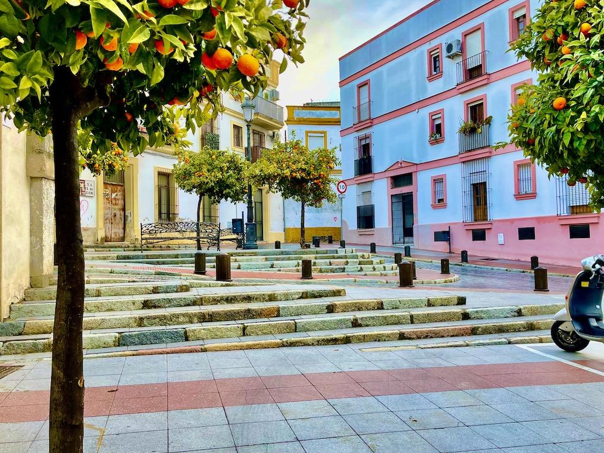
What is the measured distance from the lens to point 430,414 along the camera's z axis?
14.9 ft

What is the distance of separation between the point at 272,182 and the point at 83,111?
66.6 feet

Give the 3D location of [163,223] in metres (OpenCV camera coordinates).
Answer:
(-5.29, -0.12, 20.80)

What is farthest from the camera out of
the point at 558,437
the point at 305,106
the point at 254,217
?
the point at 305,106

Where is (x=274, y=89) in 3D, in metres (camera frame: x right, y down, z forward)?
(-1.94, -9.84, 38.48)

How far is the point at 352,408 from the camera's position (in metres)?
4.73

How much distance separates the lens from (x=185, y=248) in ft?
67.5

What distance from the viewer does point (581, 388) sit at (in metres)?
5.27

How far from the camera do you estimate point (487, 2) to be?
75.5 feet

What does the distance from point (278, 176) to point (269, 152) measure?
1.36 m

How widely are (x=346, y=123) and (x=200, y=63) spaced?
3164 centimetres

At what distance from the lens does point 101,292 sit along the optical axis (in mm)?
9082

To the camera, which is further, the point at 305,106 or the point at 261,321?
the point at 305,106

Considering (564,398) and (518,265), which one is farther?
(518,265)

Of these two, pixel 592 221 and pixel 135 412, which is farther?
pixel 592 221

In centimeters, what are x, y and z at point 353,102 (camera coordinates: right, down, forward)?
(315, -763, 3258)

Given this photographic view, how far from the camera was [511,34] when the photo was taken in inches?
866

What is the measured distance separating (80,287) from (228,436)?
2.04 meters

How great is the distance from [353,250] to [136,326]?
1144cm

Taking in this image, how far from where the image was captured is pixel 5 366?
635 cm

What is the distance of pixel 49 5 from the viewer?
1.80 meters

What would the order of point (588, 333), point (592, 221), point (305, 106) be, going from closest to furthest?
point (588, 333) → point (592, 221) → point (305, 106)

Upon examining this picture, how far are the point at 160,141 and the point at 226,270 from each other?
8.21 m
